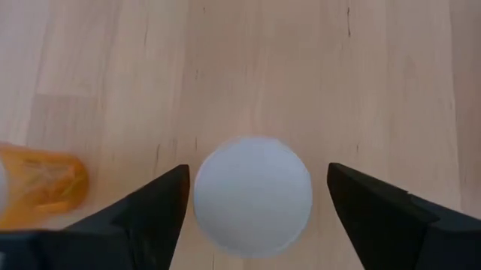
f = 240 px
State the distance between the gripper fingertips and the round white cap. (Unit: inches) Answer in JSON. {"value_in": 1.0}
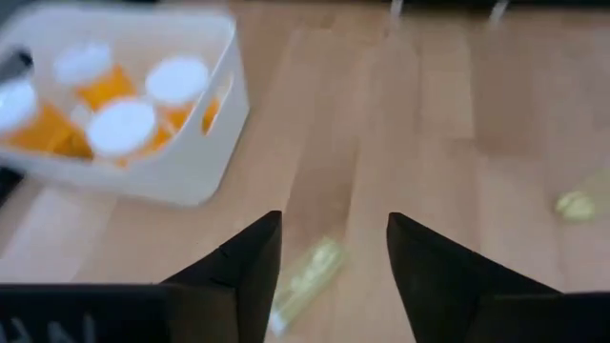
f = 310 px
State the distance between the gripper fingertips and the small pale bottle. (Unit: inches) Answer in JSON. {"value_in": 4.4}
